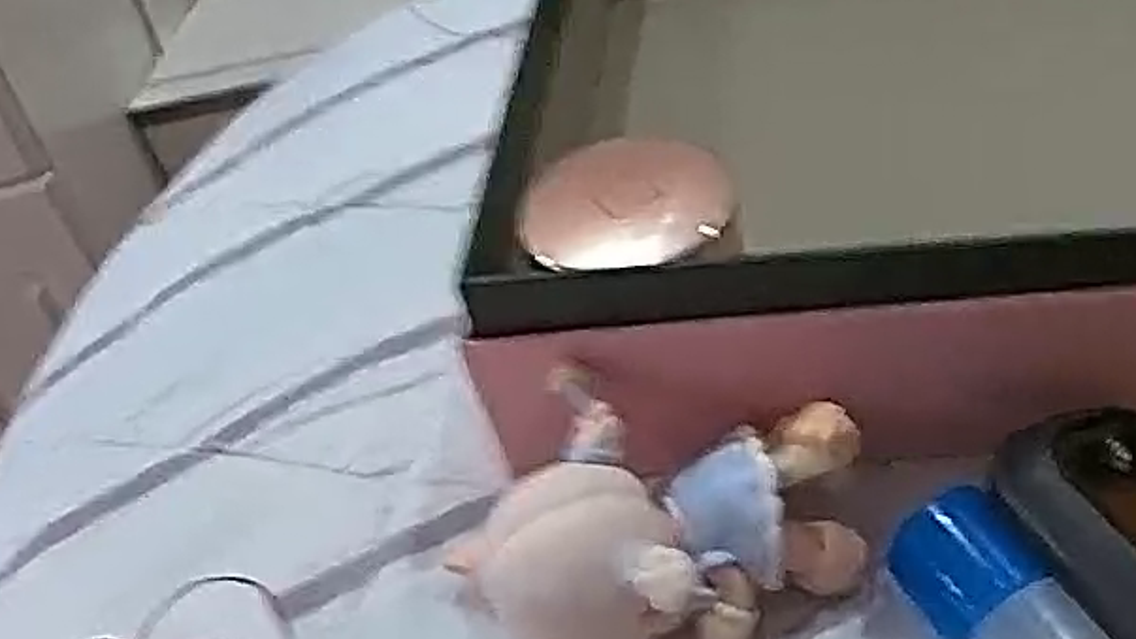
Q: What gripper opening do I need for the round rose-gold compact? Answer in cm.
A: 4.5 cm
Q: Along the viewing direction, how far away is the round rose-gold compact? Answer in cm.
A: 23.8 cm
